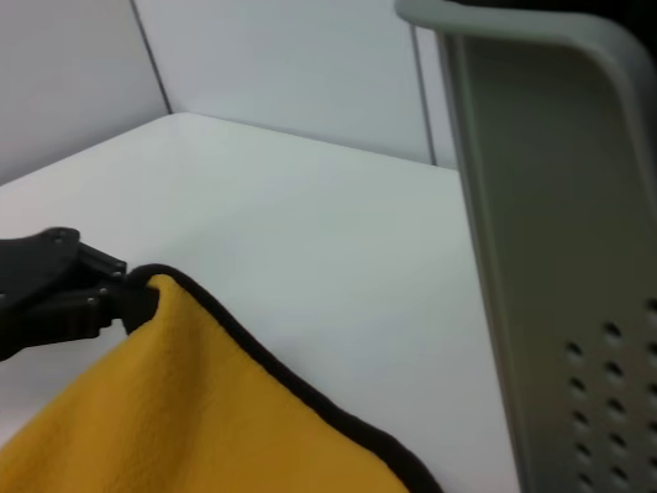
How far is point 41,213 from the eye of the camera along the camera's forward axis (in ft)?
2.144

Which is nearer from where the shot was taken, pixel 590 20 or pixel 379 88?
pixel 590 20

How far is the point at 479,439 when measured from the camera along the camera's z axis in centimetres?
31.9

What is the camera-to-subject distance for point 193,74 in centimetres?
77.1

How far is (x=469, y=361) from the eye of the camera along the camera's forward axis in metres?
0.364

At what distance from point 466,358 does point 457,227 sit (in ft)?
0.446

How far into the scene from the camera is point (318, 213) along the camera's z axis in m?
0.546

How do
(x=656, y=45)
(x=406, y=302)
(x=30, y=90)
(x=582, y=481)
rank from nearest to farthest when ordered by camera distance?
1. (x=656, y=45)
2. (x=582, y=481)
3. (x=406, y=302)
4. (x=30, y=90)

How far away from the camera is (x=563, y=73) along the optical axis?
0.135 meters

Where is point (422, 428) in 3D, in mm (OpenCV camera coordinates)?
(42, 80, 331)

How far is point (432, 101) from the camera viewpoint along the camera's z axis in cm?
55.3

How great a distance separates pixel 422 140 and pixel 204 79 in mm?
282

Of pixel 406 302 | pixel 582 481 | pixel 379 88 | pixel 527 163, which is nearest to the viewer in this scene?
pixel 527 163

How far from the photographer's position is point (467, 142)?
17.0cm

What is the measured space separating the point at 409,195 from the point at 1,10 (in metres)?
0.435

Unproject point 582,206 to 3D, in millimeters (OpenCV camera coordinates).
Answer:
(50, -8, 149)

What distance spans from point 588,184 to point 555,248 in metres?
0.022

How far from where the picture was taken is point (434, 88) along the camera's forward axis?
0.546 m

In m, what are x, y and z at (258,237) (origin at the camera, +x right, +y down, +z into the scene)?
(-0.050, -0.006, 0.531)

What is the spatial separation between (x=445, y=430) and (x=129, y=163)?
1.607 feet

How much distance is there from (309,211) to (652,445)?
398 millimetres

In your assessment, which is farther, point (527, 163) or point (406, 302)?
point (406, 302)
